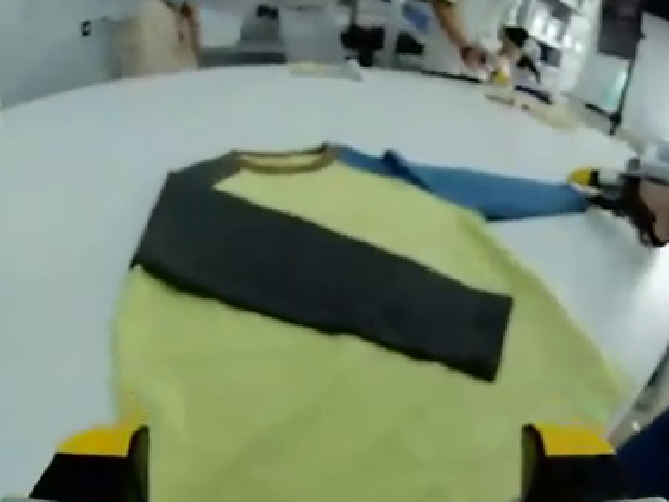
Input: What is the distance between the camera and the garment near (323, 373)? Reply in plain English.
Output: About 21.7 cm from the camera.
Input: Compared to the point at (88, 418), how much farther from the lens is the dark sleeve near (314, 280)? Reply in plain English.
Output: It's 11.5 cm farther away.
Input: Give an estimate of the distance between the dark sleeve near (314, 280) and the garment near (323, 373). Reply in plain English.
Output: About 8.2 cm.
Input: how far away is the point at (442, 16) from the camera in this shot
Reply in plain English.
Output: Looks like 125.1 cm.
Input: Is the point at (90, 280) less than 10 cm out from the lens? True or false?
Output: False.
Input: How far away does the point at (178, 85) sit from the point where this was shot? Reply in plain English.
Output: Around 78.3 cm.
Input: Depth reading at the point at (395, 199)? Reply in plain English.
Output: 40.6 cm from the camera.
